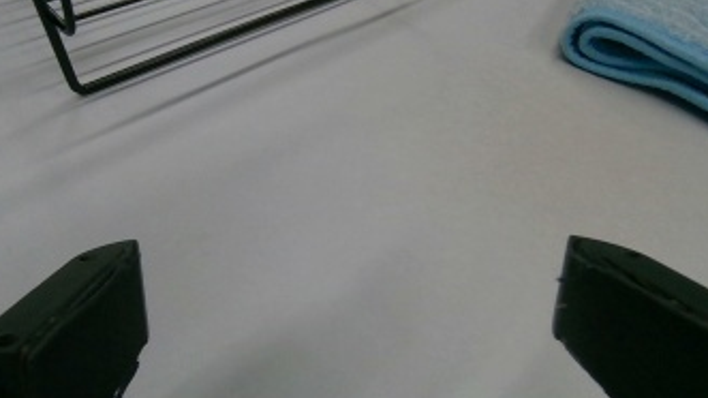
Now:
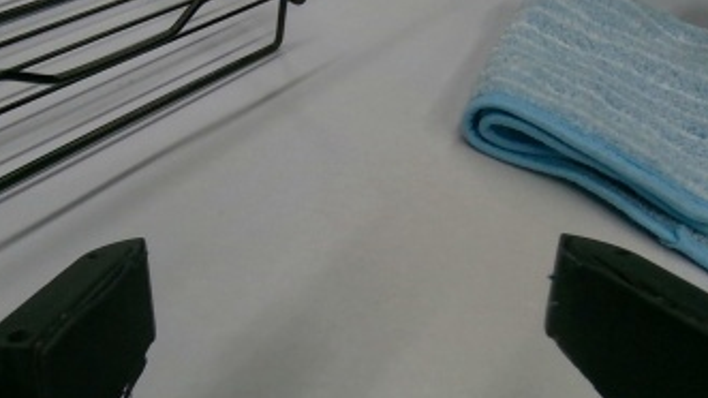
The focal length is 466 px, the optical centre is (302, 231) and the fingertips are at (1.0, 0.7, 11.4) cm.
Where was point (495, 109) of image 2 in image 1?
[598, 21]
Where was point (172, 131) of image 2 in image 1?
[304, 33]
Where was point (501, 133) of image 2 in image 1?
[600, 48]
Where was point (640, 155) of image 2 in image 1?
out of view
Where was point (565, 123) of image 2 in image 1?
[665, 32]
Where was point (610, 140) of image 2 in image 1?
[707, 46]
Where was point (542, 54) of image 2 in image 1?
out of view
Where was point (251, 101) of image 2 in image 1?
[370, 16]
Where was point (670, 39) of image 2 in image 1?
out of view
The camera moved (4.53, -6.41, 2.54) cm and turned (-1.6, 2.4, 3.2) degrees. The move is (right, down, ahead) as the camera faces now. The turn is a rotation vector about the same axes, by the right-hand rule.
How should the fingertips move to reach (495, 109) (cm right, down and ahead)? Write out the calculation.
Same point in image 1: (598, 21)
Lens distortion: small
Corrected for the turn = (598, 21) rotated by (1.6, -2.4, -3.2) degrees = (563, -5)
Parallax in y = -5 − 109 = -114 px
Pixels from centre = -5 − 231 = -236 px
Depth = (focal length × move down − pixels from centre × move ahead) / parallax = (466 × (-6.41) − (-236) × 2.54) / (-114) = (-2987.06 − (-599.44)) / (-114) = -2387.62 / (-114) = 20.9 cm
Right of the camera = (x − centre x) × depth / focal length = (495 − 302) × 20.9 / 466 = 8.7 cm
Down from the camera = (y − centre y) × depth / focal length = (109 − 231) × 20.9 / 466 = -5.5 cm
From the fingertips = (right, down, depth) − fingertips = (8.7, -5.5, 20.9) − (1.0, 0.7, 11.4) = (7.7, -6.2, 9.5) cm
Is that point where the fingertips would close? no
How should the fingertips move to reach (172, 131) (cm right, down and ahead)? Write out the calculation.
Same point in image 1: (304, 33)
Lens distortion: small
Corrected for the turn = (304, 33) rotated by (1.6, -2.4, -3.2) degrees = (273, 18)
Parallax in y = 18 − 131 = -113 px
Pixels from centre = 18 − 231 = -213 px
Depth = (focal length × move down − pixels from centre × move ahead) / parallax = (466 × (-6.41) − (-213) × 2.54) / (-113) = (-2987.06 − (-541.02)) / (-113) = -2446.04 / (-113) = 21.6 cm
Right of the camera = (x − centre x) × depth / focal length = (172 − 302) × 21.6 / 466 = -6.0 cm
Down from the camera = (y − centre y) × depth / focal length = (131 − 231) × 21.6 / 466 = -4.6 cm
From the fingertips = (right, down, depth) − fingertips = (-6.0, -4.6, 21.6) − (1.0, 0.7, 11.4) = (-7.0, -5.3, 10.2) cm
Is that point where the fingertips would close? no
